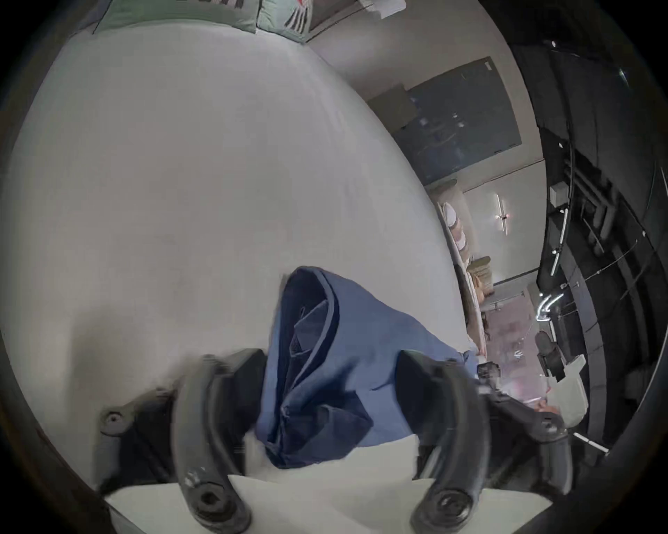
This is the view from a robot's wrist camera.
The estimated depth of point (435, 129) from the camera is 2.06 m.
The depth gap between point (247, 259) and the farther point (486, 242) is 3.35 m.
The depth of point (442, 171) is 2.57 m.
In camera coordinates, point (453, 212) has a depth of 2.63 m.
The distance from the camera to point (199, 261) comes out to 0.09 m.
Seen from the camera, point (349, 191) lies at a depth of 0.25 m.
The distance of point (453, 212) from point (435, 129) is about 1.28 m.
The vector from point (349, 191) to point (247, 259) has a length of 0.18 m.
